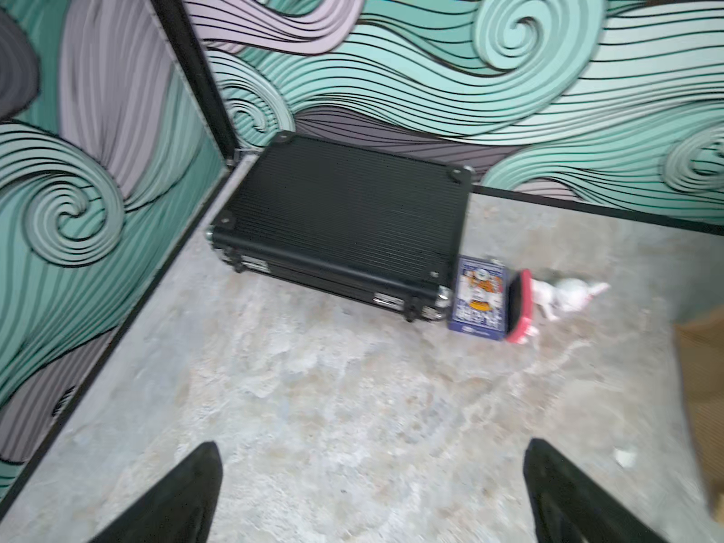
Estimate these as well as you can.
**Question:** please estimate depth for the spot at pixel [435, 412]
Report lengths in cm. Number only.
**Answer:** 31.0

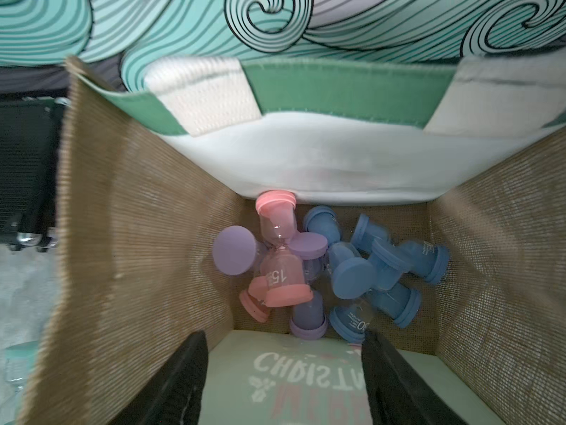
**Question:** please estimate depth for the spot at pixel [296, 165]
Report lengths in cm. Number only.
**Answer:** 16.6

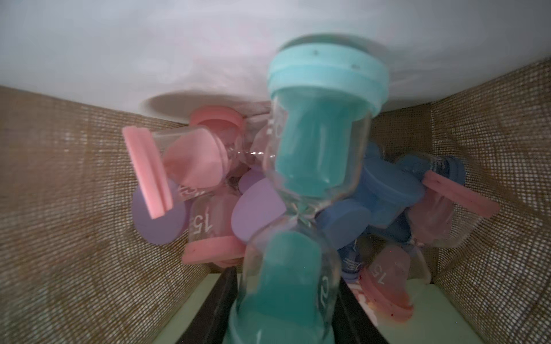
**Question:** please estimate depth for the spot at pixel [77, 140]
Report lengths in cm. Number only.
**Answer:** 9.7

